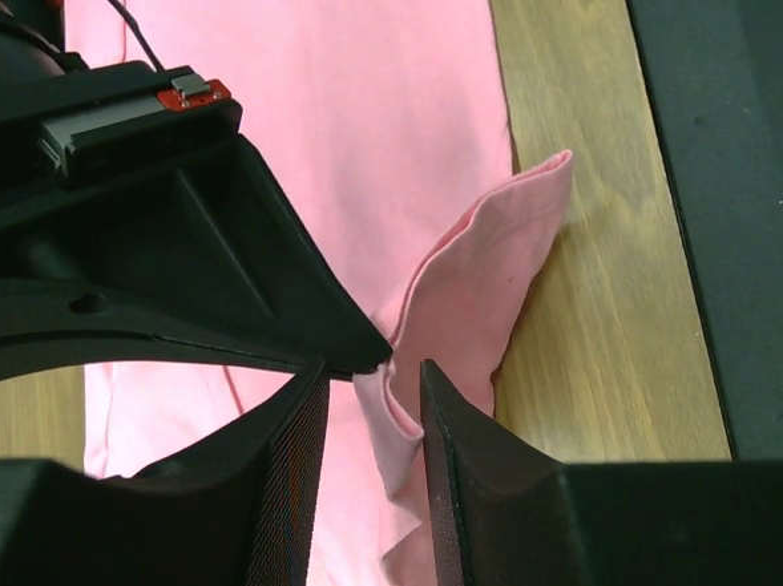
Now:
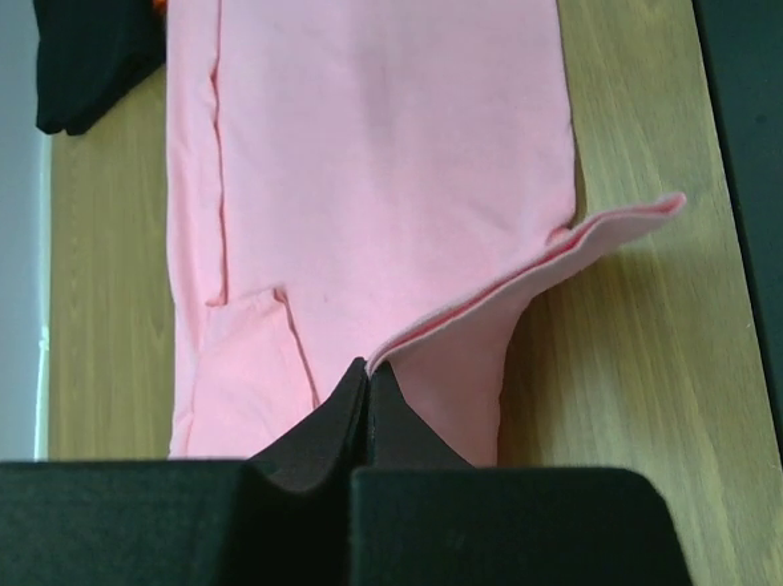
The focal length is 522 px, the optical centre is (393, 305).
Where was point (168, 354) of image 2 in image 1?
[77, 385]
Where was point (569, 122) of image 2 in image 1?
[506, 125]
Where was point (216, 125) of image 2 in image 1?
hidden
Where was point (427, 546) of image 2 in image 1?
on the gripper
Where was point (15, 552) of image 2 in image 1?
on the gripper
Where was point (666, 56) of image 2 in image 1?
[602, 57]
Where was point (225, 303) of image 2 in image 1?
hidden
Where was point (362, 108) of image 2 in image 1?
[286, 110]
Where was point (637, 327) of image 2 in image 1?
[586, 339]
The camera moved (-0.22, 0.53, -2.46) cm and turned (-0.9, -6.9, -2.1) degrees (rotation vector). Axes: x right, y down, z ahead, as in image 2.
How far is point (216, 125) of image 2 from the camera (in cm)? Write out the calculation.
Match in image 1: hidden, so can't triangulate
Depth by eye ≈ 46.6 cm
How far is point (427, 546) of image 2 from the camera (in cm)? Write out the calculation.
Match in image 1: it moves with the camera, so can't triangulate
Depth by eye ≈ 3.0 cm
